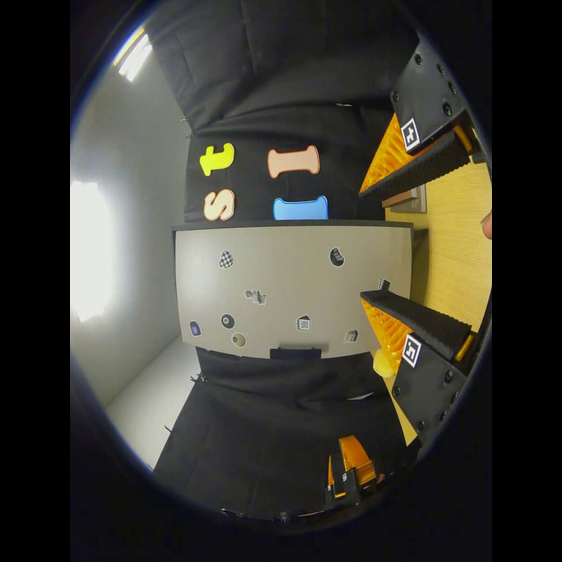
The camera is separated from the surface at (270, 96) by 0.51 metres.
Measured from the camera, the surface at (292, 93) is 0.49 metres away.
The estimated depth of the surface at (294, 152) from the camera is 0.64 metres.
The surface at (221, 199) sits 0.71 metres from the camera.
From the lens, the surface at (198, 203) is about 0.72 metres away.
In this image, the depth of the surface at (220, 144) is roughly 0.66 metres.
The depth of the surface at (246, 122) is 0.59 metres.
